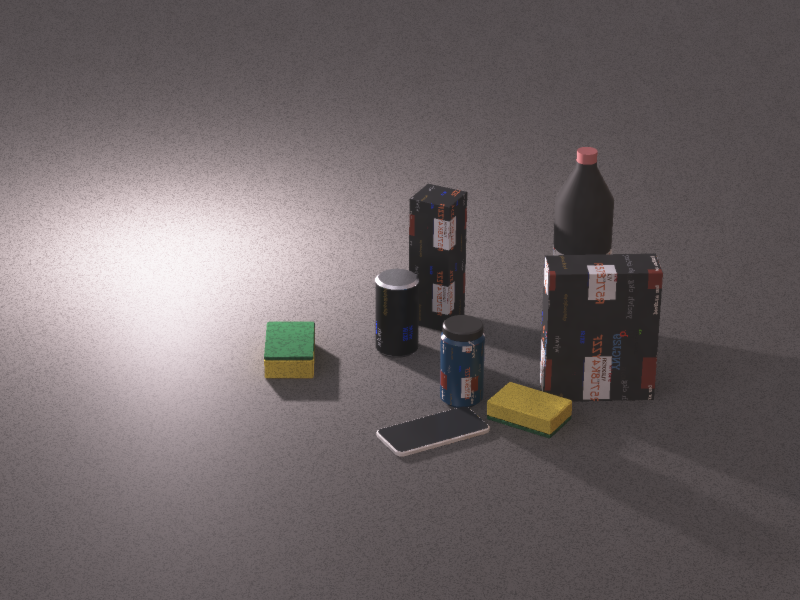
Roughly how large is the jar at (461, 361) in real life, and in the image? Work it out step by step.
Real span ≈ 13.3 cm
Edges: (460, 406), (463, 315)
Span in the image = √((463 - 460)² + (406 - 315)²) = 91 px
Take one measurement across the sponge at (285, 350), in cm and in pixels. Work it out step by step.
Real span ≈ 7.3 cm
Edges: (265, 350), (314, 350)
Span in the image = 314 - 265 = 49 px
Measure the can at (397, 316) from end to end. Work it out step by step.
Real span ≈ 13.4 cm
Edges: (397, 269), (397, 357)
Span in the image = 357 - 269 = 88 px
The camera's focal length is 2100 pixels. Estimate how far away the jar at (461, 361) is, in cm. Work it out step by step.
Distance = focal length · real span / span in the image = 2100 · 13.3 / 91 = 306.9 cm
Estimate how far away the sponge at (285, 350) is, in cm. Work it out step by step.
Distance = focal length · real span / span in the image = 2100 · 7.3 / 49 = 312.9 cm
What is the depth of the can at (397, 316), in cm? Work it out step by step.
Distance = focal length · real span / span in the image = 2100 · 13.4 / 88 = 319.8 cm
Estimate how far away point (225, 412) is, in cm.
304.1
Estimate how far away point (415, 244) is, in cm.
321.9
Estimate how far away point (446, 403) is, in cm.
305.8
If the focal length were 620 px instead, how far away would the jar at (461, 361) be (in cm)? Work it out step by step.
Distance = focal length · real span / span in the image = 620 · 13.3 / 91 = 90.6 cm
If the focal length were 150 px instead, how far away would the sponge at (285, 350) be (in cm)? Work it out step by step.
Distance = focal length · real span / span in the image = 150 · 7.3 / 49 = 22.3 cm
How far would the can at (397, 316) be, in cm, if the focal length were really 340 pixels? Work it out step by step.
Distance = focal length · real span / span in the image = 340 · 13.4 / 88 = 51.8 cm
